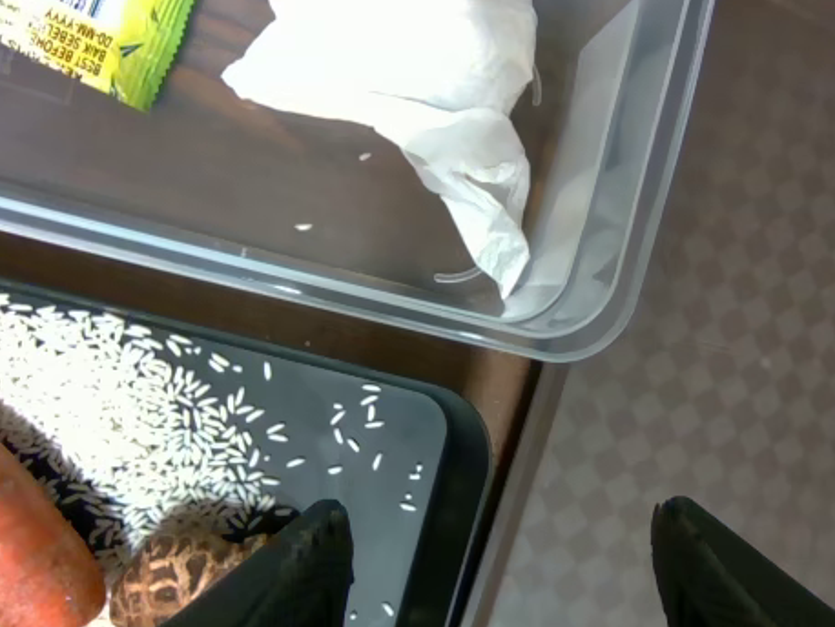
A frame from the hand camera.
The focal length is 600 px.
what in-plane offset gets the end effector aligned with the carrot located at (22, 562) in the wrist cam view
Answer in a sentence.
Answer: Relative to where the gripper currently aims, the carrot located at (22, 562) lies 14.5 cm left and 7.1 cm down.
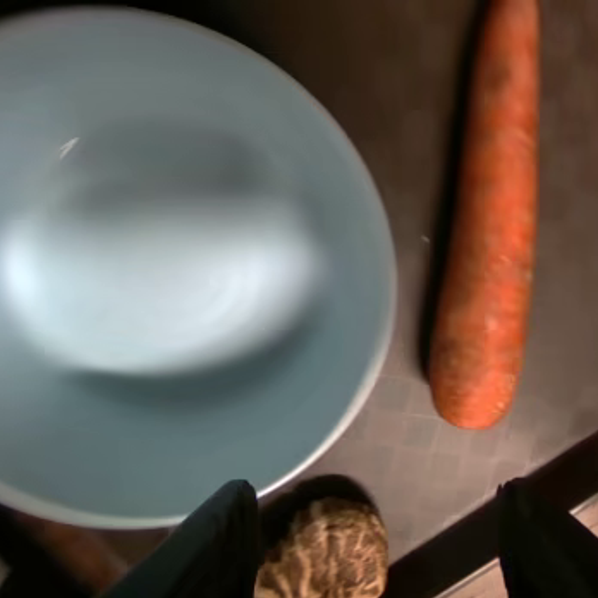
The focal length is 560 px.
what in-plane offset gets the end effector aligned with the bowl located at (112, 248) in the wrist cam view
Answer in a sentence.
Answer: Relative to where the gripper currently aims, the bowl located at (112, 248) lies 8.0 cm left and 1.5 cm up.
